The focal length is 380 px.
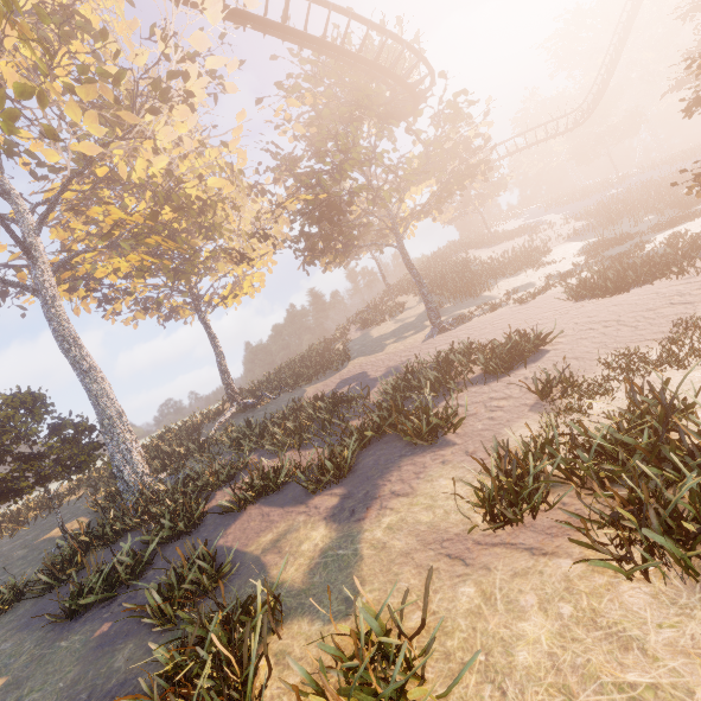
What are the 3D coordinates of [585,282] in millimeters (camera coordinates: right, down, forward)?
(12031, -3449, 19889)

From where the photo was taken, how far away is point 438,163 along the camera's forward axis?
27.3m

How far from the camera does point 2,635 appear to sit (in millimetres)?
10075

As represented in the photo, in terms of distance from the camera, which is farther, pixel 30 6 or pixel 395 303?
pixel 395 303

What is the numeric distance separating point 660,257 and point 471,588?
19.5m

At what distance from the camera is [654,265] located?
18238mm

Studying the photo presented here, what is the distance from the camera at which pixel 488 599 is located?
5.38 metres

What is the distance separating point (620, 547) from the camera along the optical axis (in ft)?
17.3

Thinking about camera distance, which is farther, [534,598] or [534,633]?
[534,598]

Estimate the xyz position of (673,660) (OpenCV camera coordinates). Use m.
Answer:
(3.15, 3.03, 3.75)

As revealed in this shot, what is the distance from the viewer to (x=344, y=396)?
19131 mm

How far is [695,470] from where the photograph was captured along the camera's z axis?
5.23m

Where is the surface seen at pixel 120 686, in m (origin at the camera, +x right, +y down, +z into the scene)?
(-4.04, 5.89, 6.45)

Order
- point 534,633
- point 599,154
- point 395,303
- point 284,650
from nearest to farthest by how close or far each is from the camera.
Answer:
point 534,633 < point 284,650 < point 395,303 < point 599,154

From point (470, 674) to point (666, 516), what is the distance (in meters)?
3.06

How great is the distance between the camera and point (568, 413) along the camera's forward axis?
384 inches

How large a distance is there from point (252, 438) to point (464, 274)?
27822 mm

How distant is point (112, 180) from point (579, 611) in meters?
29.6

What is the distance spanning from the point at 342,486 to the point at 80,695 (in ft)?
21.3

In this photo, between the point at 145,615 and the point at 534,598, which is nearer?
the point at 534,598

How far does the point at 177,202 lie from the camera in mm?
21284

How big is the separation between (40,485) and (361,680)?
1480cm

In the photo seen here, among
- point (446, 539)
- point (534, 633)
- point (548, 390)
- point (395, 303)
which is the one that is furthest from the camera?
point (395, 303)
